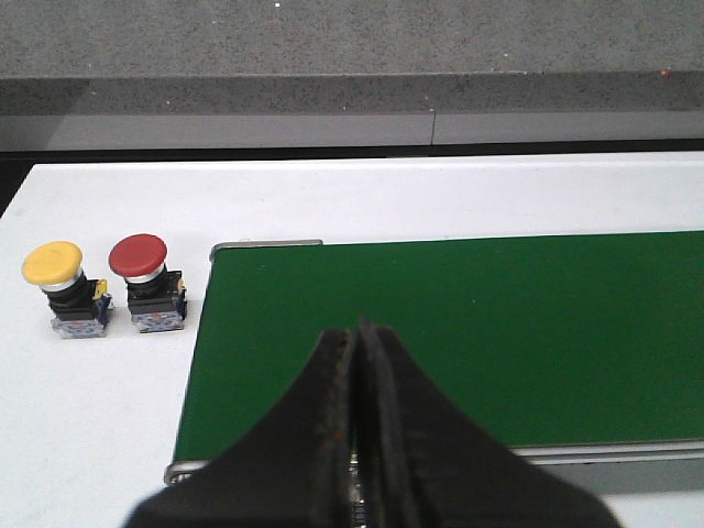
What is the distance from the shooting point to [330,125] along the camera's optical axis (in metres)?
0.540

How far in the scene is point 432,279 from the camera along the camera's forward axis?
0.361m

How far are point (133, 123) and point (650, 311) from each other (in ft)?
1.563

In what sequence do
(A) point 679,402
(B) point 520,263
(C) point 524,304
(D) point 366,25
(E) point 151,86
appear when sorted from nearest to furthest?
(A) point 679,402 → (C) point 524,304 → (B) point 520,263 → (E) point 151,86 → (D) point 366,25

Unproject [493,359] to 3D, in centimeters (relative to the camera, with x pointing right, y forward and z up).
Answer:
(8.3, 31.9, -7.0)

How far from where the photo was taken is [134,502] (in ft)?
1.085

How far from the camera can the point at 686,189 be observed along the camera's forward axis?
0.518 metres

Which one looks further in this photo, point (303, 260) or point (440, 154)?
point (440, 154)

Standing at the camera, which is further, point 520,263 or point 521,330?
point 520,263

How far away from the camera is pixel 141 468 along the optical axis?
346 millimetres

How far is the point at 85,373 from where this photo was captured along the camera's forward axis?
15.50 inches

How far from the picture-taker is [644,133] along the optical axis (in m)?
0.553

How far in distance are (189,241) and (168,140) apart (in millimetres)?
132

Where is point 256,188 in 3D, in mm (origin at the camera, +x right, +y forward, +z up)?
(-95, 532, 50)

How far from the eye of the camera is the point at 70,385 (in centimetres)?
38.7

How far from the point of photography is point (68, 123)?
1.762 feet

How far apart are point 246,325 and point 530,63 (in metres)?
0.356

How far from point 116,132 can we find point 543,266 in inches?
16.85

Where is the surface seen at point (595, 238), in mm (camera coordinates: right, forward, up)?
(172, 384, 1)

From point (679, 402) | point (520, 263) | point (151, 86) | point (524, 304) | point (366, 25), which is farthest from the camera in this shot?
point (366, 25)

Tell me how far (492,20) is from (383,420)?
0.566 metres

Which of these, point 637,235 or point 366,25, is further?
point 366,25

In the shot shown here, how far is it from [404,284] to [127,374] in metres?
0.212
